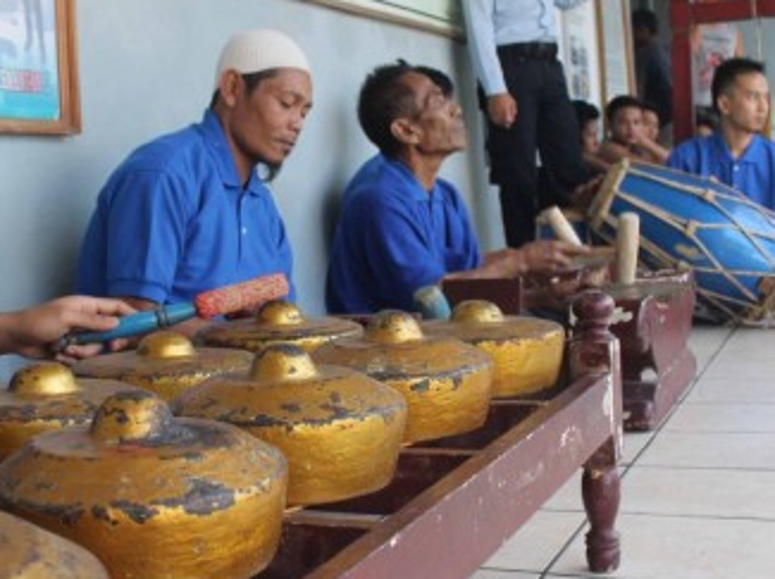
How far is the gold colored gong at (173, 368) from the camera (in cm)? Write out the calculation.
Edge pixels: (71, 367), (253, 355)
True size ≈ 21.2 cm
Apparent size = √((253 - 71)² + (367 - 355)²) = 182 px
Focal length ≈ 1250 px
Distance = focal length · true size / apparent size = 1250 · 21.2 / 182 = 145.6 cm
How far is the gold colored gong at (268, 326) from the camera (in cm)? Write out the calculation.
Edge pixels: (198, 331), (362, 328)
True size ≈ 22.0 cm
Apparent size = √((362 - 198)² + (331 - 328)²) = 164 px
Distance = focal length · true size / apparent size = 1250 · 22.0 / 164 = 167.7 cm
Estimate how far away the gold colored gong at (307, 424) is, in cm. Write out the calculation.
Edge pixels: (252, 360), (391, 481)
True size ≈ 17.3 cm
Apparent size = √((391 - 252)² + (481 - 360)²) = 184 px
Distance = focal length · true size / apparent size = 1250 · 17.3 / 184 = 117.5 cm
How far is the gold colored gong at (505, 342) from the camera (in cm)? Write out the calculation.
Edge pixels: (425, 328), (562, 370)
True size ≈ 19.3 cm
Apparent size = √((562 - 425)² + (370 - 328)²) = 143 px
Distance = focal length · true size / apparent size = 1250 · 19.3 / 143 = 168.7 cm
